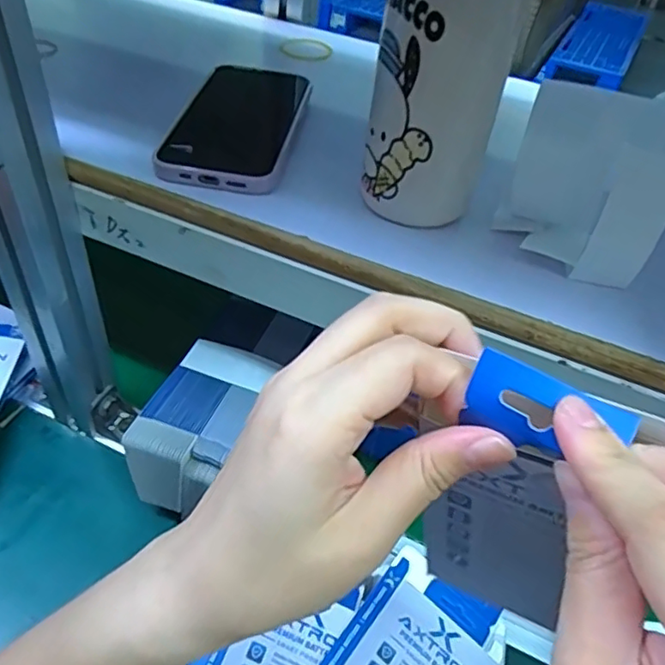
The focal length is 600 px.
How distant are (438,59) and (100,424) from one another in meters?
0.374

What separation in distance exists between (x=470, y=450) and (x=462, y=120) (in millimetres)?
175

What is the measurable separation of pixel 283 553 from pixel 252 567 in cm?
1.1

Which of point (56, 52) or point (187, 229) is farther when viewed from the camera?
point (56, 52)

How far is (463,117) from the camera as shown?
0.953 ft

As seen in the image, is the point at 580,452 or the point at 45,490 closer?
the point at 580,452

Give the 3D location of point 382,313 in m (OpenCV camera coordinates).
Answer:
(0.016, -0.006, 0.196)

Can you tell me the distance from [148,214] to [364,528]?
0.793 ft

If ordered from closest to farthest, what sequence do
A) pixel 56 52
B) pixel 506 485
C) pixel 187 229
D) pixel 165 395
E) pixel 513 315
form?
1. pixel 506 485
2. pixel 513 315
3. pixel 187 229
4. pixel 165 395
5. pixel 56 52

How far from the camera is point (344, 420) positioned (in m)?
0.177

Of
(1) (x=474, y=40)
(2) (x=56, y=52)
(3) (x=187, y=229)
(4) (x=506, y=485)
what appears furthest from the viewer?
(2) (x=56, y=52)

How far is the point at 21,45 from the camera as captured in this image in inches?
11.69

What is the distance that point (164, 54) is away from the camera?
1.833 feet

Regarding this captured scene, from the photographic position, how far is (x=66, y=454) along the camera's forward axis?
0.476m

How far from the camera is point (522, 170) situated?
13.36 inches

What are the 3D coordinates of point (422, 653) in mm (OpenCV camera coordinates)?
(56, 199, 375)

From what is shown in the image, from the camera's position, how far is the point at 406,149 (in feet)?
0.987

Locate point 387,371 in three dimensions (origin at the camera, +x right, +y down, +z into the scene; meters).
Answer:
(0.017, 0.012, 0.183)

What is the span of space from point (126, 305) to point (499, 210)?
21.96 inches

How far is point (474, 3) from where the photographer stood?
25.1 cm

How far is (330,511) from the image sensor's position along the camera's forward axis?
0.605 ft

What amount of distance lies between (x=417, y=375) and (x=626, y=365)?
142 mm

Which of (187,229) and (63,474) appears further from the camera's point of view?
(63,474)
